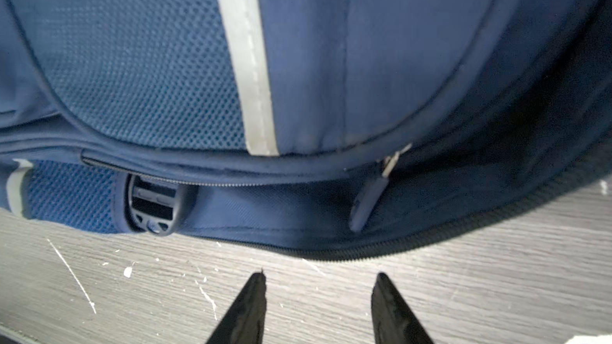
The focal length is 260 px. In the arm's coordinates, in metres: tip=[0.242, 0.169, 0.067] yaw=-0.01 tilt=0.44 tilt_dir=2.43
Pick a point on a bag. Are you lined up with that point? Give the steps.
Bag: pixel (335, 81)
Going straight down, the gripper lands at: (355, 212)
Error right in the picture ≈ 0.009 m, ignoring height (the point only appears left of the landing spot because of the viewpoint)
Error up in the picture ≈ 0.067 m
Picture right, in the arm's axes = (cos(yaw), sin(yaw)) = (cos(-0.01), sin(-0.01)) = (1.000, -0.010)
Picture up, in the arm's axes = (-sin(yaw), cos(yaw)) = (0.010, 1.000)
Move = error right × picture right + error up × picture up = 0.009 × (1.000, -0.010) + 0.067 × (0.010, 1.000) = (0.010, 0.067) m
New position = tip + move = (0.242, 0.169) + (0.010, 0.067) = (0.252, 0.236) m
Distance to move = √(0.010² + 0.067²) = 0.068 m
Lined up (within 0.02 m)? 0.068 ≥ 0.02, so no
